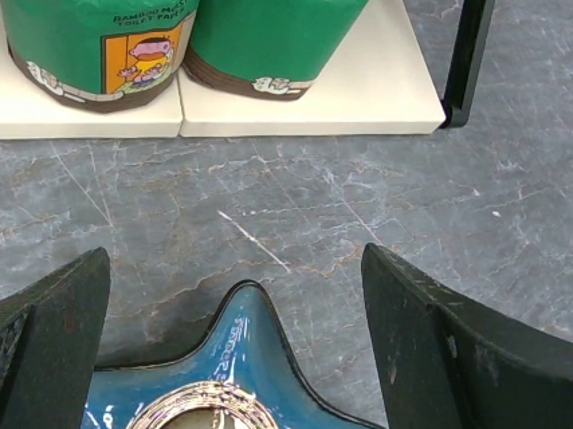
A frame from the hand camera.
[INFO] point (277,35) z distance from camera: 323 mm
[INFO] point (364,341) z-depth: 386 mm
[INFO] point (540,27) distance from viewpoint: 611 mm
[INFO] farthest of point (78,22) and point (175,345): point (175,345)
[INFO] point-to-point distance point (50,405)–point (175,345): 239 mm
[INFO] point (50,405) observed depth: 100 mm
